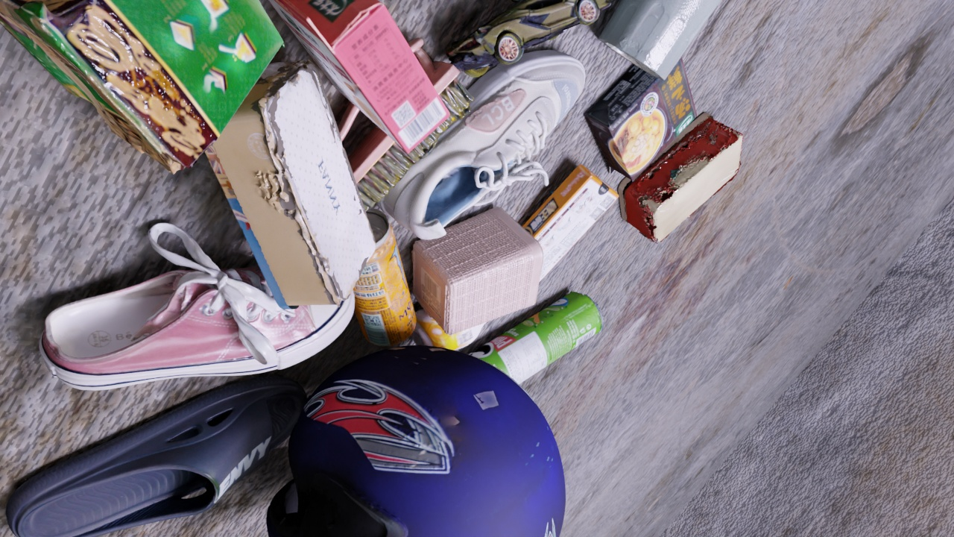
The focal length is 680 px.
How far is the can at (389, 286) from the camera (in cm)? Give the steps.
Edge pixels: (367, 211), (400, 344)
Actual size across the line of sight ≈ 13.1 cm
Size in pixels = sqrt((400 - 367)^2 + (344 - 211)^2) = 137 px
Depth = focal length * actual size / size in pixels = 680 * 13.1 / 137 = 65.0 cm
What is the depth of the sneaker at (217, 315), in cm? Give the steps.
Edge pixels: (42, 333), (354, 301)
Actual size across the line of sight ≈ 24.4 cm
Size in pixels = sqrt((354 - 42)^2 + (333 - 301)^2) = 314 px
Depth = focal length * actual size / size in pixels = 680 * 24.4 / 314 = 52.8 cm
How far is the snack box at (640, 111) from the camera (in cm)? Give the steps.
Edge pixels: (601, 150), (685, 71)
Actual size across the line of sight ≈ 13.3 cm
Size in pixels = sqrt((685 - 601)^2 + (150 - 71)^2) = 115 px
Depth = focal length * actual size / size in pixels = 680 * 13.3 / 115 = 78.6 cm
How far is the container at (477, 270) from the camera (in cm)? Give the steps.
Edge pixels: (417, 298), (540, 245)
Actual size across the line of sight ≈ 14.2 cm
Size in pixels = sqrt((540 - 417)^2 + (298 - 245)^2) = 134 px
Depth = focal length * actual size / size in pixels = 680 * 14.2 / 134 = 72.1 cm
